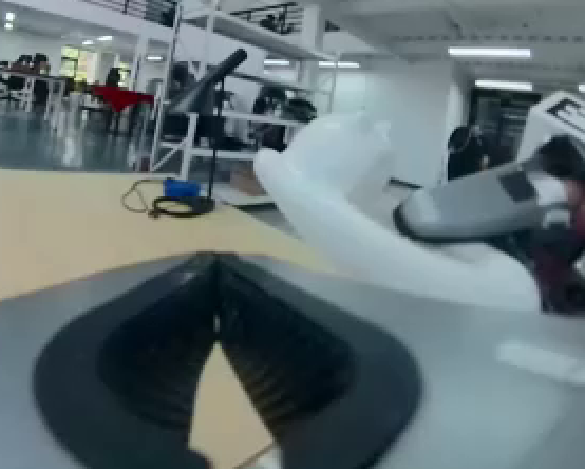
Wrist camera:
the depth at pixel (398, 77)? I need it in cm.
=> 503 cm
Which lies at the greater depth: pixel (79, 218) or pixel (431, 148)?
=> Pixel (431, 148)
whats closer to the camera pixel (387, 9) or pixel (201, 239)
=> Pixel (201, 239)
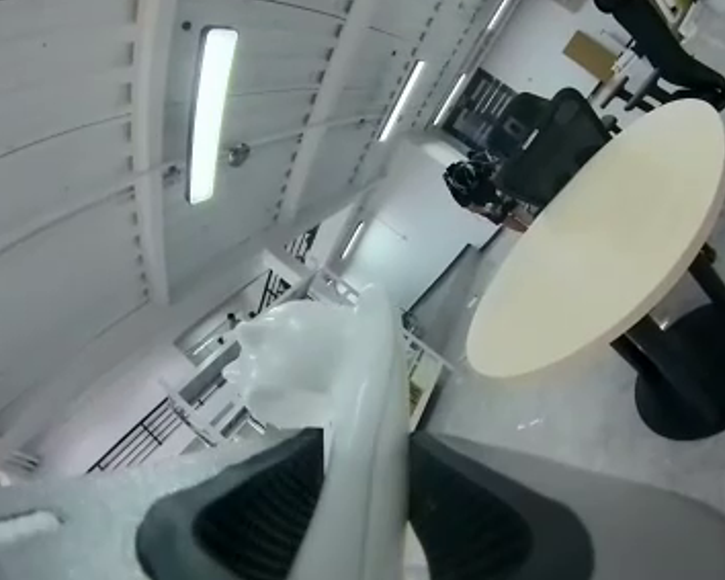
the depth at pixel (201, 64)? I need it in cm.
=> 113 cm
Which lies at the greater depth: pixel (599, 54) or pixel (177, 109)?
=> Pixel (599, 54)
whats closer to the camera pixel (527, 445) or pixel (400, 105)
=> Pixel (527, 445)
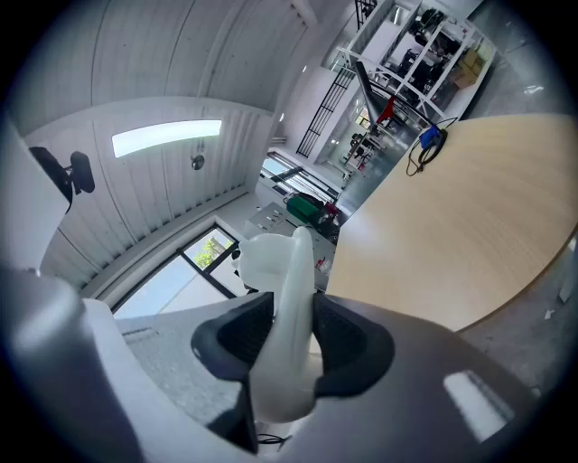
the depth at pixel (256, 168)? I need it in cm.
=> 262 cm
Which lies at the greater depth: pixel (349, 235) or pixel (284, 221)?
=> Pixel (284, 221)
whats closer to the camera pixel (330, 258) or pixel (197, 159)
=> Pixel (197, 159)
